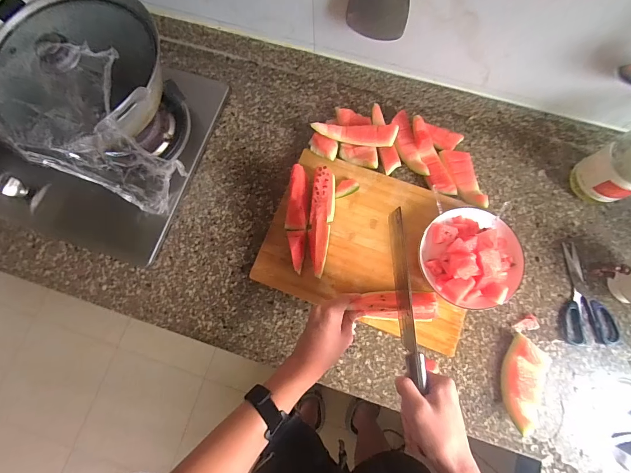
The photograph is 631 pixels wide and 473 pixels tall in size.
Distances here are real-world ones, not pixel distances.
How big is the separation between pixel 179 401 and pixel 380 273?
1152 millimetres

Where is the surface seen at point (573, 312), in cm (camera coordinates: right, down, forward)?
(45.8, 13.5, 57.7)

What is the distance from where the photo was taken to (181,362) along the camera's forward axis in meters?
1.35

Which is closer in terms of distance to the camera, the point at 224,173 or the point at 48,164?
the point at 48,164

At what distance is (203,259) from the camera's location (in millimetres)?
615

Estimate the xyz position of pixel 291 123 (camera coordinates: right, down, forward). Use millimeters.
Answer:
(-50, -235, 679)

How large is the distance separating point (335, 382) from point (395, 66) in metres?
0.59

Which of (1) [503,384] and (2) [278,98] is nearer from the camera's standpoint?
(1) [503,384]

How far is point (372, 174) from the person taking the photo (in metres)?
0.62

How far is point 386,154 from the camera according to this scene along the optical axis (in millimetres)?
629

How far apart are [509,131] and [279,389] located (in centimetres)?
64.4

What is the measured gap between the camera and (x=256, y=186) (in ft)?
2.11

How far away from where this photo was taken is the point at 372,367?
22.16 inches

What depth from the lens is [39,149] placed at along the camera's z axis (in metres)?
0.47

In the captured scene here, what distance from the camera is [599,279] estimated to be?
1.927 ft

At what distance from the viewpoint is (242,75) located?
2.295 ft

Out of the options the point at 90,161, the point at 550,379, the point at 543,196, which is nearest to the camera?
the point at 90,161

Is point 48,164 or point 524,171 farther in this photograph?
point 524,171

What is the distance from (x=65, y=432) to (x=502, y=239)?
167.3 centimetres

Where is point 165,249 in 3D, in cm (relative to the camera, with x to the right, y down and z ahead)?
(-28.4, 2.5, 61.8)

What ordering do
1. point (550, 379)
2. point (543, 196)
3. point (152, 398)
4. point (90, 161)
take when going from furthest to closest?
point (152, 398)
point (543, 196)
point (550, 379)
point (90, 161)

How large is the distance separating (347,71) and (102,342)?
1439mm

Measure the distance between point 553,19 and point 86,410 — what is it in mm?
1810
